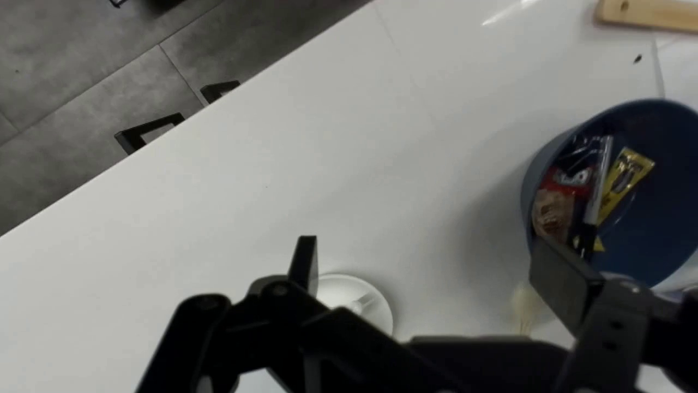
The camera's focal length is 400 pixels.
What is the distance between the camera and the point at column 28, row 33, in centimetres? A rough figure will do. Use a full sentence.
The depth of the point at column 28, row 33 is 106 cm.
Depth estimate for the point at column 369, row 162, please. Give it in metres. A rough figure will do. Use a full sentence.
The point at column 369, row 162 appears at a camera distance of 0.36 m.
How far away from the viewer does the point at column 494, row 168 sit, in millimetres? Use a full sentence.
From where the picture was taken, the point at column 494, row 168 is about 375 mm away.
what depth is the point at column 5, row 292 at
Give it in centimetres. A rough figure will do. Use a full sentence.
The point at column 5, row 292 has a depth from the camera of 36 cm.
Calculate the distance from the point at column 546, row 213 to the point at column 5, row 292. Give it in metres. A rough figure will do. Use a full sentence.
The point at column 5, row 292 lies at a distance from the point at column 546, row 213 of about 0.50 m.
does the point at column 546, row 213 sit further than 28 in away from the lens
Nope.
